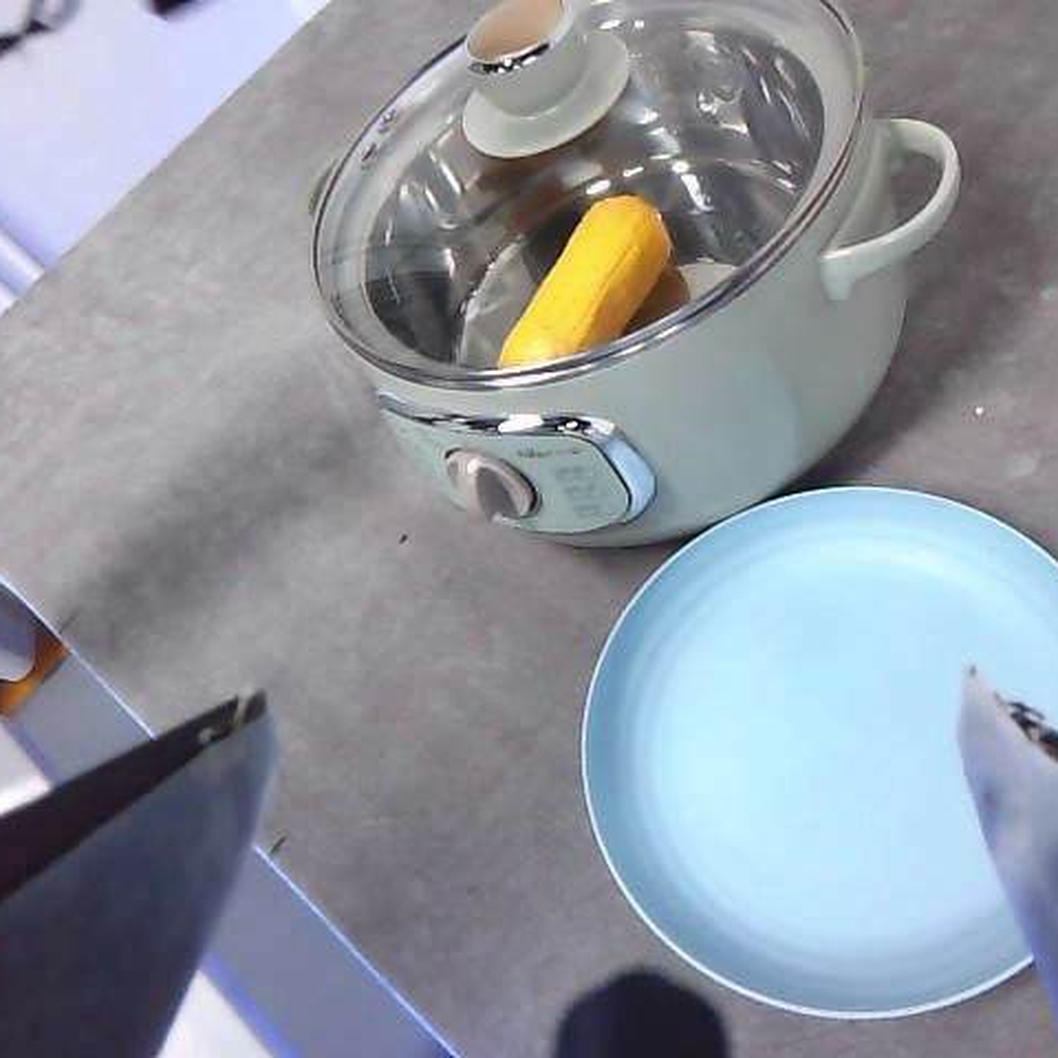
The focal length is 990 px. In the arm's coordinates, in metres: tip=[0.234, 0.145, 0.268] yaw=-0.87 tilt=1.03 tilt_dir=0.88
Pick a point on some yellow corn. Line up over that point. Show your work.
Yellow corn: at (616, 254)
Spot straight below the gripper: (838, 1046)
Gap right in the image: about -0.051 m
Gap up in the image: about 0.305 m
Image right, in the arm's axes = (cos(yaw), sin(yaw)) = (cos(-0.87), sin(-0.87)) = (0.645, -0.764)
Image up, in the arm's axes = (-sin(yaw), cos(yaw)) = (0.764, 0.645)
Move = gap right * image right + gap up * image up = -0.051 * (0.645, -0.764) + 0.305 * (0.764, 0.645) = (0.200, 0.236) m
Goal = tip + move = (0.234, 0.145) + (0.200, 0.236) = (0.434, 0.381) m
Distance to move = sqrt(0.200^2 + 0.236^2) = 0.309 m
Lined up before moving (within 0.02 m)? 0.309 >= 0.02, so no
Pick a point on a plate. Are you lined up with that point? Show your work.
Plate: at (781, 814)
Spot straight below the gripper: (838, 1046)
Gap right in the image: about -0.011 m
Gap up in the image: about 0.076 m
Image right, in the arm's axes = (cos(yaw), sin(yaw)) = (cos(-0.87), sin(-0.87)) = (0.645, -0.764)
Image up, in the arm's axes = (-sin(yaw), cos(yaw)) = (0.764, 0.645)
Move = gap right * image right + gap up * image up = -0.011 * (0.645, -0.764) + 0.076 * (0.764, 0.645) = (0.051, 0.057) m
Goal = tip + move = (0.234, 0.145) + (0.051, 0.057) = (0.285, 0.202) m
Distance to move = sqrt(0.051^2 + 0.057^2) = 0.076 m
Lined up (within 0.02 m)? 0.076 >= 0.02, so no
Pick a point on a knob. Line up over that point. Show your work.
Knob: at (488, 486)
Spot straight below the gripper: (838, 1046)
Gap right in the image: about -0.105 m
Gap up in the image: about 0.188 m
Image right, in the arm's axes = (cos(yaw), sin(yaw)) = (cos(-0.87), sin(-0.87)) = (0.645, -0.764)
Image up, in the arm's axes = (-sin(yaw), cos(yaw)) = (0.764, 0.645)
Move = gap right * image right + gap up * image up = -0.105 * (0.645, -0.764) + 0.188 * (0.764, 0.645) = (0.076, 0.201) m
Goal = tip + move = (0.234, 0.145) + (0.076, 0.201) = (0.310, 0.346) m
Distance to move = sqrt(0.076^2 + 0.201^2) = 0.215 m
Lined up before moving (within 0.02 m)? 0.215 >= 0.02, so no
